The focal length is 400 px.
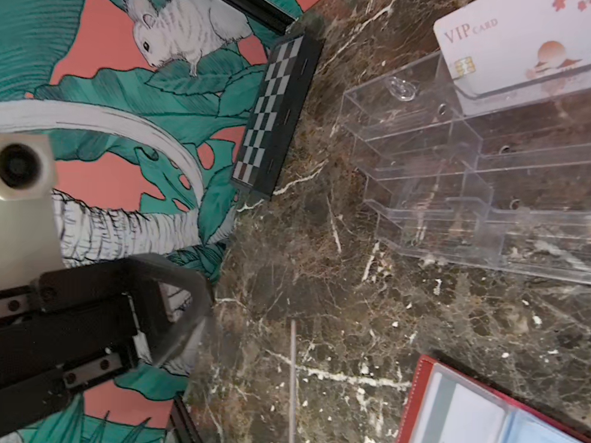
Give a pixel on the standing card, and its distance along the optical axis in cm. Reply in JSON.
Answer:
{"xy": [531, 32], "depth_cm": 20.3}

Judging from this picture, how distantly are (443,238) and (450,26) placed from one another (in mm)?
154

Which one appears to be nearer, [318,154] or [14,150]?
[14,150]

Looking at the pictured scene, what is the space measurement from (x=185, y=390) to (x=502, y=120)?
0.751 metres

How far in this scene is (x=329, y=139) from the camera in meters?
0.541

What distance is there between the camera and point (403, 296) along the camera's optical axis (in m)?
0.348

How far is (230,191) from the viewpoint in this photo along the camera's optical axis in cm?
81.2

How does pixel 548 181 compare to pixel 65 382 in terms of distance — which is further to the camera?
pixel 548 181

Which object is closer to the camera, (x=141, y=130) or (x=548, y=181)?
(x=548, y=181)

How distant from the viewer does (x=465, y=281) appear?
0.990 ft

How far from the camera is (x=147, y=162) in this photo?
0.736m

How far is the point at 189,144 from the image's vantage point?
0.769 m

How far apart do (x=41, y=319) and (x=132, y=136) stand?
0.567 metres

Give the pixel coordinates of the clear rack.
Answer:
(556, 187)

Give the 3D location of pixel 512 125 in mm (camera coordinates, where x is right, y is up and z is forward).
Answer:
(122, 50, 233)

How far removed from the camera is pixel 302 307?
47.8 centimetres

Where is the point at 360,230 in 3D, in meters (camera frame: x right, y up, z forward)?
(0.067, -0.010, 0.428)

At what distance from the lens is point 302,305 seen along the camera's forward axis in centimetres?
48.2

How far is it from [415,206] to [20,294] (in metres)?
0.305
